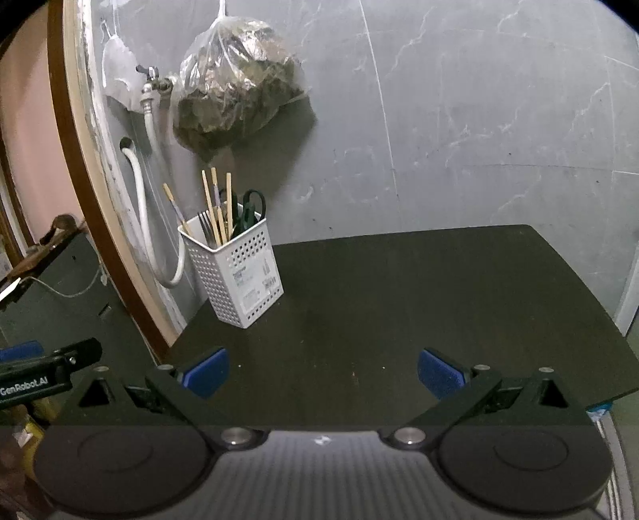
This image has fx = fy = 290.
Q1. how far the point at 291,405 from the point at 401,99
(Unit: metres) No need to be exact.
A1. Roughly 0.55 metres.

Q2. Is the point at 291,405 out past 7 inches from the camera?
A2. Yes.

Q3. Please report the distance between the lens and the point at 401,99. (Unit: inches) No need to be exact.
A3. Roughly 19 inches.

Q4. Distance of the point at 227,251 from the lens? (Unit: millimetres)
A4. Roughly 391 millimetres.

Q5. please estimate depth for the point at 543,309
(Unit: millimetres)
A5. Roughly 345 millimetres.

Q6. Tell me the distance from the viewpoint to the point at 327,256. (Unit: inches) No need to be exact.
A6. Roughly 24 inches.

